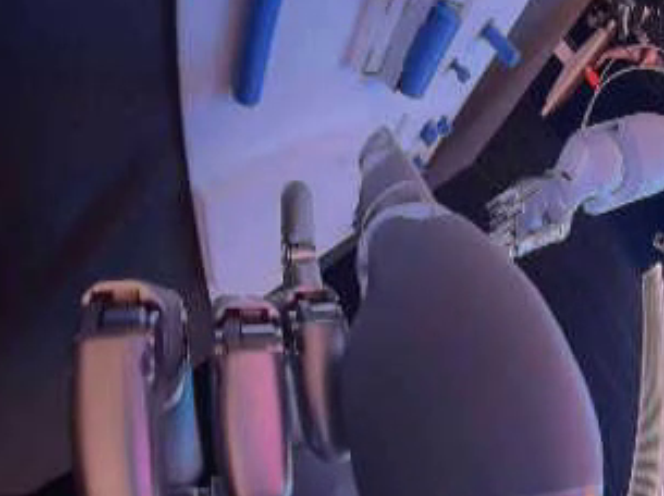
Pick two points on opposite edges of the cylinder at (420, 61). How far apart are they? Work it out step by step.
Actual size ≈ 6.5 cm
Edge pixels: (404, 94), (451, 4)
Size in pixels = √((451 − 404)² + (94 − 4)²) = 102 px
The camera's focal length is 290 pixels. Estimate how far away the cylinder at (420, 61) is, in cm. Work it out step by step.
Distance = focal length × actual size ÷ size in pixels = 290 × 6.5 ÷ 102 = 18.5 cm
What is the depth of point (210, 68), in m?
0.115
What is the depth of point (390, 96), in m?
0.248
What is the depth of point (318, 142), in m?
0.223
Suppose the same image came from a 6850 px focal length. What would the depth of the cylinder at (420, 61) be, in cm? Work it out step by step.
Distance = focal length × actual size ÷ size in pixels = 6850 × 6.5 ÷ 102 = 436.5 cm
